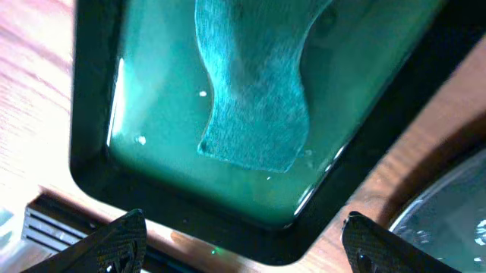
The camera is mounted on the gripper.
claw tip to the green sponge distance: 10 cm
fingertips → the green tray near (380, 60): 13 cm
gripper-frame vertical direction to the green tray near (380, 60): up
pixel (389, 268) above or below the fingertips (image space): below
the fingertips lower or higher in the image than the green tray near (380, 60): lower
